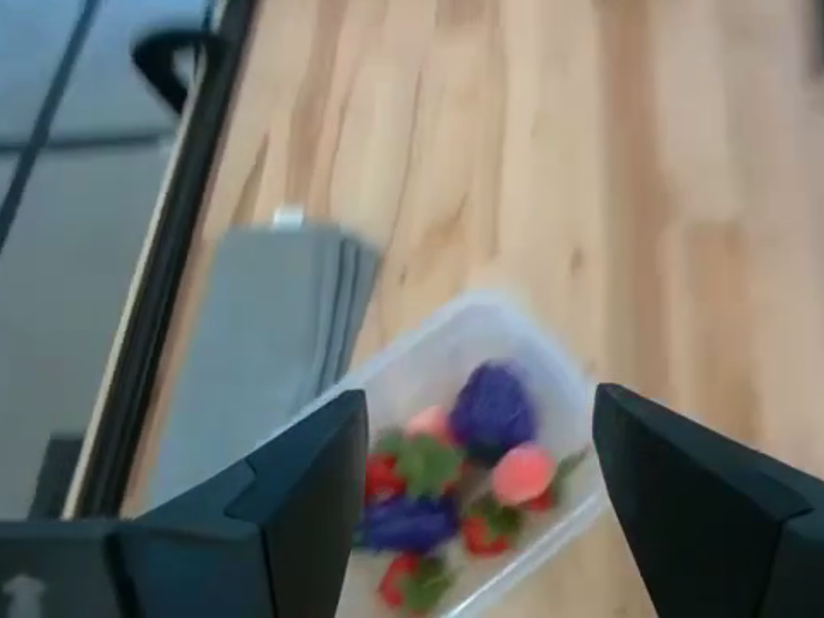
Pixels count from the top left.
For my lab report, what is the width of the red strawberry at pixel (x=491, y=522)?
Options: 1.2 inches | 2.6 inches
1.2 inches
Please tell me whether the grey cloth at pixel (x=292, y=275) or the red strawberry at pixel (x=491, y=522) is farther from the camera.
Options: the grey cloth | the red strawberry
the grey cloth
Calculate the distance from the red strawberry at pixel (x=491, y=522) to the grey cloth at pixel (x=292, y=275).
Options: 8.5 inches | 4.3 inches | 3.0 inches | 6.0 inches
8.5 inches
